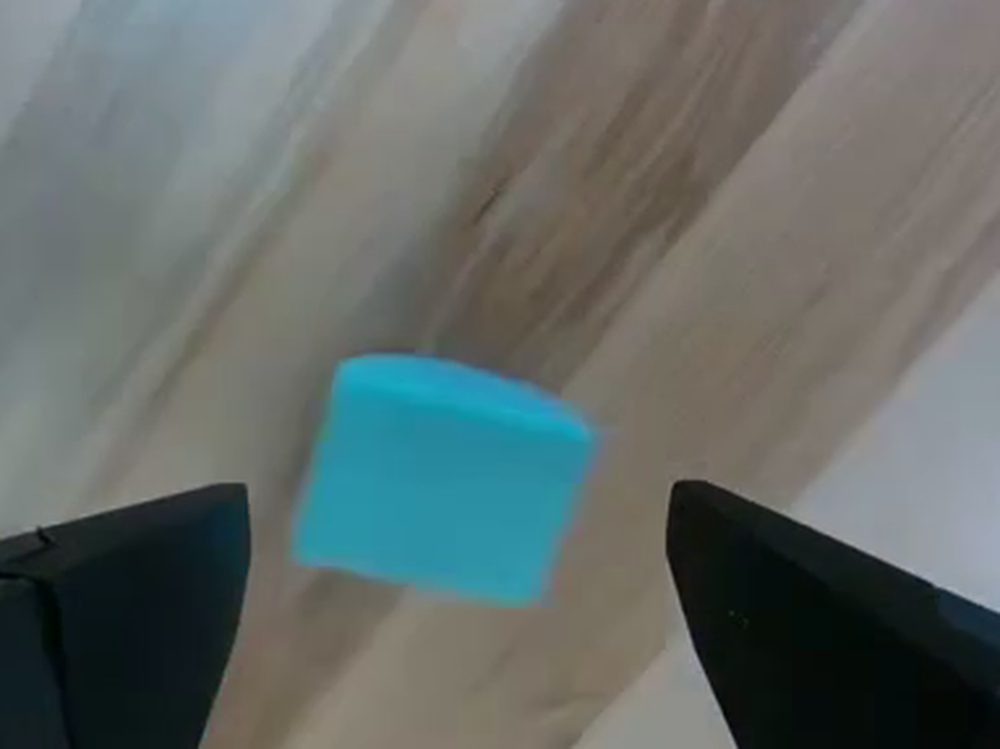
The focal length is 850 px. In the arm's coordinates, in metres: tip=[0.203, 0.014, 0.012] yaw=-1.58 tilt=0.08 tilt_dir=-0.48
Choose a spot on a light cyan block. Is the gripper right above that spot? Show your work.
Light cyan block: at (445, 478)
Where the gripper would land: (453, 500)
Offset right in the picture ≈ -0.001 m
Offset up in the picture ≈ 0.003 m
Picture right, in the arm's axes = (cos(yaw), sin(yaw)) = (cos(-1.58), sin(-1.58)) = (-0.009, -1.000)
Picture up, in the arm's axes = (-sin(yaw), cos(yaw)) = (1.000, -0.009)
Move = offset right × picture right + offset up × picture up = -0.001 × (-0.009, -1.000) + 0.003 × (1.000, -0.009) = (0.003, 0.001) m
Goal = tip + move = (0.203, 0.014) + (0.003, 0.001) = (0.206, 0.015) m
Length of the move = √(0.003² + 0.001²) = 0.003 m
Lined up (within 0.02 m)? 0.003 < 0.02, so yes
